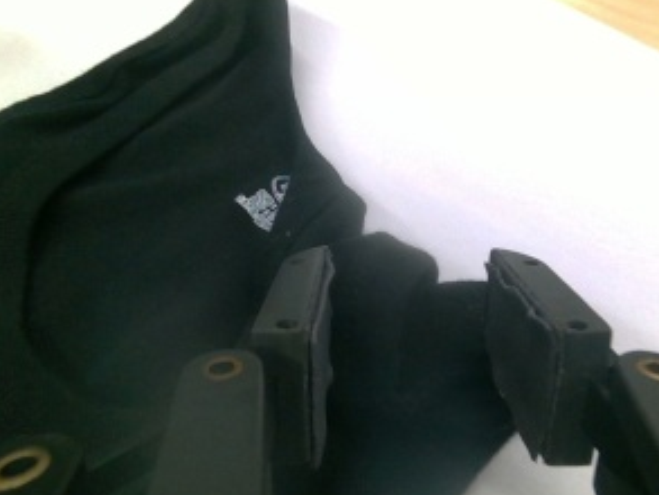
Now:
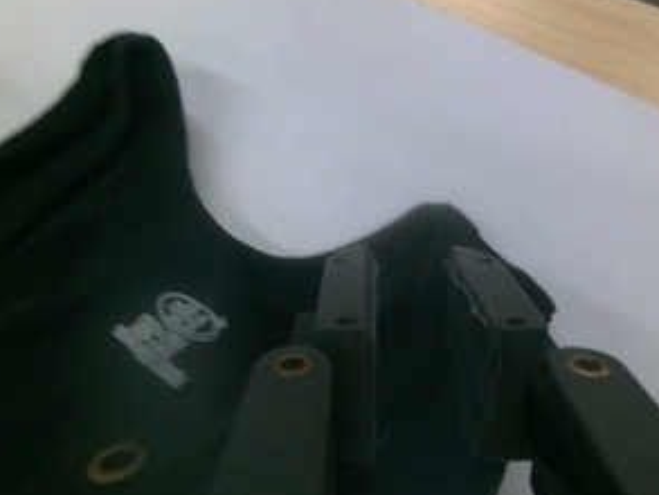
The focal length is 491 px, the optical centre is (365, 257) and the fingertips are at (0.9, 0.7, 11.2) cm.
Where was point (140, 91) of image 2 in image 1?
[251, 14]
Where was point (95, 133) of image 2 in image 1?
[209, 46]
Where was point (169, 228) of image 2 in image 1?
[273, 127]
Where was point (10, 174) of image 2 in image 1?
[136, 72]
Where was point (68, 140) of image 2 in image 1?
[186, 50]
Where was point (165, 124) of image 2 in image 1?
[271, 44]
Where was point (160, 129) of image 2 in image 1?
[267, 48]
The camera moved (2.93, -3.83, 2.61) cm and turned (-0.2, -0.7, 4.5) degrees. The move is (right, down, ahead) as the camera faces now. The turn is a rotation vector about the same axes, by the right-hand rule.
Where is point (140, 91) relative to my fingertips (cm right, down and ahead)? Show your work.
Match in image 1: (251, 14)
Lens distortion: small
Without the rotation = (251, 14) rotated by (0.2, 0.7, -4.5) degrees = (238, 22)
Disparity in x = 238 - 140 = 98 px
Pixels from centre = 238 - 365 = -127 px
Depth = (focal length · move right - pixels from centre · move ahead) / disparity = (491 · 2.93 - (-127) · 2.61) / 98 = (1438.63 - (-331.47)) / 98 = 1770.1 / 98 = 18.1 cm
Right of the camera = (x - centre x) · depth / focal length = (140 - 365) · 18.1 / 491 = -8.3 cm
Down from the camera = (y - centre y) · depth / focal length = (91 - 257) · 18.1 / 491 = -6.1 cm
From the fingertips = (right, down, depth) - fingertips = (-8.3, -6.1, 18.1) - (0.9, 0.7, 11.2) = (-9.2, -6.8, 6.9) cm
Between the fingers? no
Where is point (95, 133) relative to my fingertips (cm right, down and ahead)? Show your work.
Match in image 1: (209, 46)
Lens distortion: small
Without the rotation = (209, 46) rotated by (0.2, 0.7, -4.5) degrees = (199, 57)
Disparity in x = 199 - 95 = 104 px
Pixels from centre = 199 - 365 = -166 px
Depth = (focal length · move right - pixels from centre · move ahead) / disparity = (491 · 2.93 - (-166) · 2.61) / 104 = (1438.63 - (-433.26)) / 104 = 1871.89 / 104 = 18.0 cm
Right of the camera = (x - centre x) · depth / focal length = (95 - 365) · 18.0 / 491 = -9.9 cm
Down from the camera = (y - centre y) · depth / focal length = (133 - 257) · 18.0 / 491 = -4.5 cm
From the fingertips = (right, down, depth) - fingertips = (-9.9, -4.5, 18.0) - (0.9, 0.7, 11.2) = (-10.8, -5.2, 6.8) cm
Between the fingers? no
